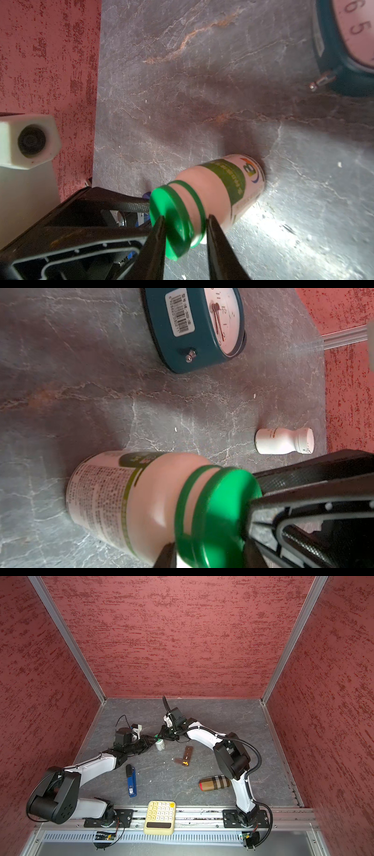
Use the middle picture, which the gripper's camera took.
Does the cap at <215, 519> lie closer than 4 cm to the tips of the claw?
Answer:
yes
